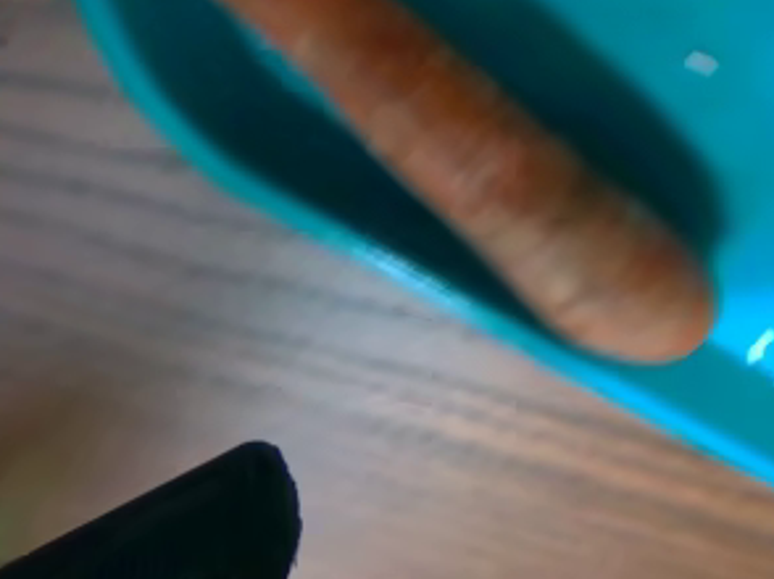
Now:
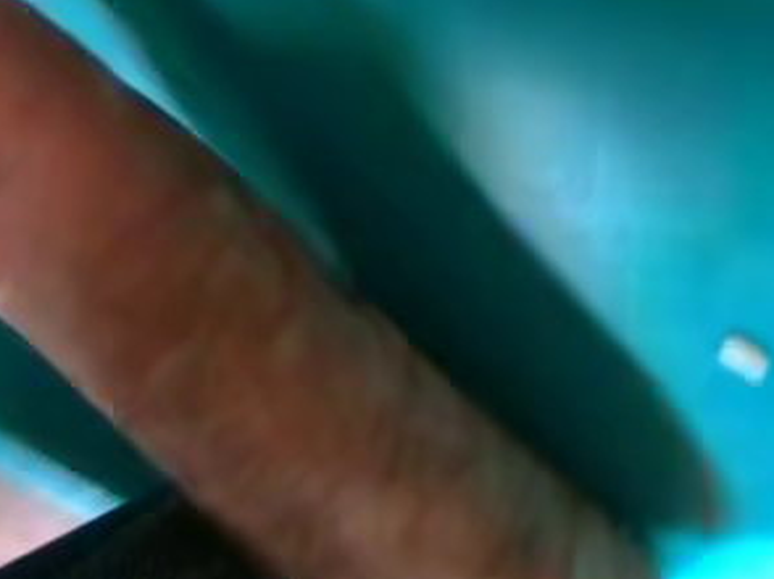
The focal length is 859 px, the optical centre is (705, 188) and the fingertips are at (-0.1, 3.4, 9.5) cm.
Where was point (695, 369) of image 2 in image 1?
[672, 77]
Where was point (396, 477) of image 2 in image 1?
[511, 133]
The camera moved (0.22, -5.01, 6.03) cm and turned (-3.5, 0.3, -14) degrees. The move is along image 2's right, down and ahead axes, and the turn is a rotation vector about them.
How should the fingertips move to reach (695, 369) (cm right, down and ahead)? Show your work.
In image 1: (672, 77)
Lens distortion: small
With the camera's turn undone = (672, 77) rotated by (3.5, -0.3, 14) degrees = (702, 18)
Disparity in y = 18 − 369 = -351 px
Pixels from centre = 18 − 188 = -170 px
Depth = (focal length × move down − pixels from centre × move ahead) ÷ disparity = (859 × (-5.01) − (-170) × 6.03) ÷ (-351) = (-4303.59 − (-1025.1)) ÷ (-351) = -3278.49 ÷ (-351) = 9.3 cm
Right of the camera = (x − centre x) × depth ÷ focal length = (695 − 705) × 9.3 ÷ 859 = -0.1 cm
Down from the camera = (y − centre y) × depth ÷ focal length = (369 − 188) × 9.3 ÷ 859 = 2.0 cm
Offset = (right, down, depth) − fingertips = (-0.1, 2.0, 9.3) − (-0.1, 3.4, 9.5) = (0.0, -1.4, -0.2) cm
If I closed now, would that point be between the fingertips? maybe
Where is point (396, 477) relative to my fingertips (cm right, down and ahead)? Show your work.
In image 1: (511, 133)
Lens distortion: small
With the camera's turn undone = (511, 133) rotated by (3.5, -0.3, 14) degrees = (531, 34)
Disparity in y = 34 − 477 = -443 px
Pixels from centre = 34 − 188 = -154 px
Depth = (focal length × move down − pixels from centre × move ahead) ÷ disparity = (859 × (-5.01) − (-154) × 6.03) ÷ (-443) = (-4303.59 − (-928.62)) ÷ (-443) = -3374.97 ÷ (-443) = 7.6 cm
Right of the camera = (x − centre x) × depth ÷ focal length = (396 − 705) × 7.6 ÷ 859 = -2.7 cm
Down from the camera = (y − centre y) × depth ÷ focal length = (477 − 188) × 7.6 ÷ 859 = 2.6 cm
Offset = (right, down, depth) − fingertips = (-2.7, 2.6, 7.6) − (-0.1, 3.4, 9.5) = (-2.6, -0.8, -1.9) cm
If I closed now, would that point be between the fingertips? maybe
